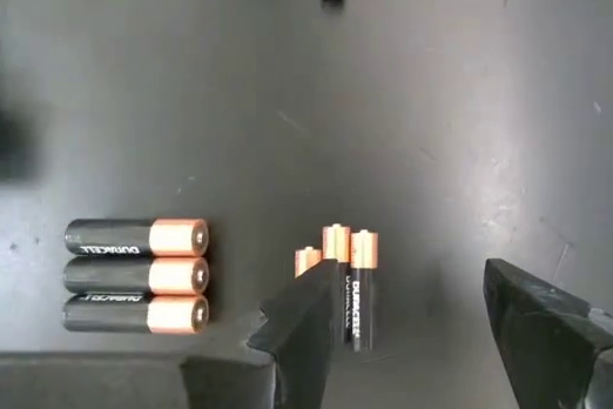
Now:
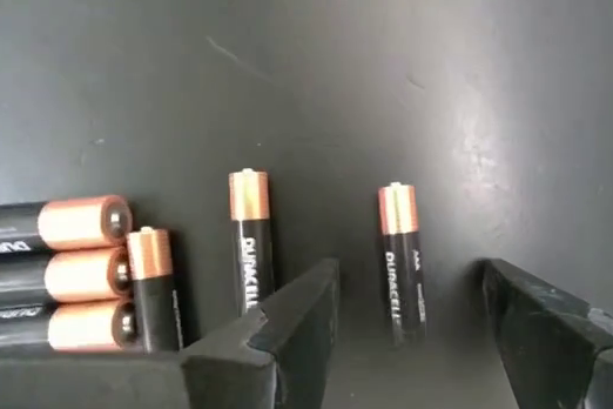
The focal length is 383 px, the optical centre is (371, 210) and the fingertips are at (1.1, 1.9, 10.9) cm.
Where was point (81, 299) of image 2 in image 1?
[171, 292]
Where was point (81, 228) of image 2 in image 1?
[178, 241]
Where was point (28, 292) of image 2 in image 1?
[135, 283]
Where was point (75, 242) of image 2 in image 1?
[171, 251]
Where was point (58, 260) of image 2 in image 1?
[158, 262]
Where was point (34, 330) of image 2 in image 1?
[136, 312]
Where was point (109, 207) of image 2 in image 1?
[197, 227]
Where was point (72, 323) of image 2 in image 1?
[163, 310]
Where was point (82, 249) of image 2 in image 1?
[175, 256]
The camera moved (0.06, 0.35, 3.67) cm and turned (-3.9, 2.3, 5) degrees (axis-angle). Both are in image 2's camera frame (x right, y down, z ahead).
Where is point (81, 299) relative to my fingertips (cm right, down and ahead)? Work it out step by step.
Same point in image 1: (171, 292)
Lens distortion: small
Without the rotation = (171, 292) rotated by (3.9, -2.3, -5) degrees = (161, 284)
Disparity in x = 161 - 81 = 80 px
Pixels from centre = 161 - 371 = -210 px
Depth = (focal length · move right - pixels from centre · move ahead) / disparity = (383 · 0.06 - (-210) · 3.67) / 80 = (22.98 - (-770.7)) / 80 = 793.68 / 80 = 9.9 cm
Right of the camera = (x - centre x) · depth / focal length = (81 - 371) · 9.9 / 383 = -7.5 cm
Down from the camera = (y - centre y) · depth / focal length = (299 - 210) · 9.9 / 383 = 2.3 cm
Offset = (right, down, depth) - fingertips = (-7.5, 2.3, 9.9) - (1.1, 1.9, 10.9) = (-8.6, 0.4, -1.0) cm
Would the fingertips close on that exact spot? no
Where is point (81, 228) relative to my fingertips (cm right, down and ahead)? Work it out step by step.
Same point in image 1: (178, 241)
Lens distortion: small
Without the rotation = (178, 241) rotated by (3.9, -2.3, -5) degrees = (162, 233)
Disparity in x = 162 - 81 = 81 px
Pixels from centre = 162 - 371 = -209 px
Depth = (focal length · move right - pixels from centre · move ahead) / disparity = (383 · 0.06 - (-209) · 3.67) / 81 = (22.98 - (-767.03)) / 81 = 790.01 / 81 = 9.8 cm
Right of the camera = (x - centre x) · depth / focal length = (81 - 371) · 9.8 / 383 = -7.4 cm
Down from the camera = (y - centre y) · depth / focal length = (228 - 210) · 9.8 / 383 = 0.5 cm
Offset = (right, down, depth) - fingertips = (-7.4, 0.5, 9.8) - (1.1, 1.9, 10.9) = (-8.5, -1.4, -1.1) cm
Would the fingertips close on that exact spot? no
